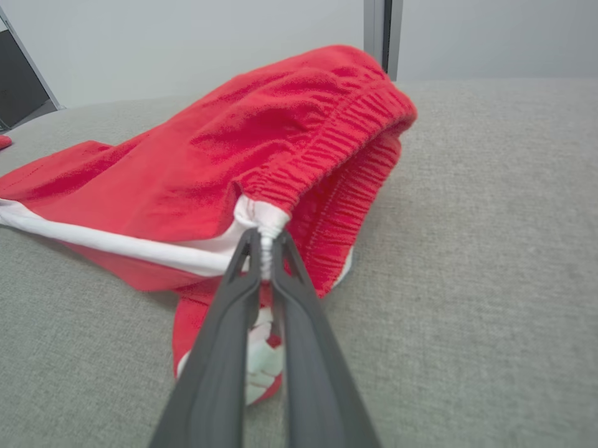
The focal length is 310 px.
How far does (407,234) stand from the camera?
0.546ft

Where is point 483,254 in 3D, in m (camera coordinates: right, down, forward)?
(0.088, 0.014, 0.154)

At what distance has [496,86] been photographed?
0.30 metres

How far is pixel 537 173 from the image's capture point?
0.624 feet

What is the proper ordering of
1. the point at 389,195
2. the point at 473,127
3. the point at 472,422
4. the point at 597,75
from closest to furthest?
the point at 472,422 → the point at 389,195 → the point at 473,127 → the point at 597,75

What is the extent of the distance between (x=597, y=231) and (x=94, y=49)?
3.305ft

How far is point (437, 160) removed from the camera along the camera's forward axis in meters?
0.21

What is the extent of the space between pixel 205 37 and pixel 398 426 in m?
0.76

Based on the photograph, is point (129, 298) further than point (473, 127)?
No

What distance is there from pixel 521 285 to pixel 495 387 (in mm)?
48

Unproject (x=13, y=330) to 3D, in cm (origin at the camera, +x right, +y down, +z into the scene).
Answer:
(-16.5, 6.2, 15.7)

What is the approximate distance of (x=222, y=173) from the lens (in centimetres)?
11.9

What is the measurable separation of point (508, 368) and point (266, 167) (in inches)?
4.66

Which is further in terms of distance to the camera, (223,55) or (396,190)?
(223,55)

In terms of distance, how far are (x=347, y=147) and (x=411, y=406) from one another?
0.10m

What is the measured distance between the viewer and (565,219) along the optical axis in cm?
16.3

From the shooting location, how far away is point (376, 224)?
6.88 inches

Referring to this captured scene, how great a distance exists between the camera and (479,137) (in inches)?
8.87

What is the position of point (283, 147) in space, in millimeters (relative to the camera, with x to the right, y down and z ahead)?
(-6, -29, 115)

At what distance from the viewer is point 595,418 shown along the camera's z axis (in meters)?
0.11

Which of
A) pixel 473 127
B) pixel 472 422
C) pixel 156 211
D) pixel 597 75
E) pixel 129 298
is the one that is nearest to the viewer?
pixel 472 422

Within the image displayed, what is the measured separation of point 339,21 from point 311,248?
59.3cm

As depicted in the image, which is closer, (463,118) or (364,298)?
(364,298)
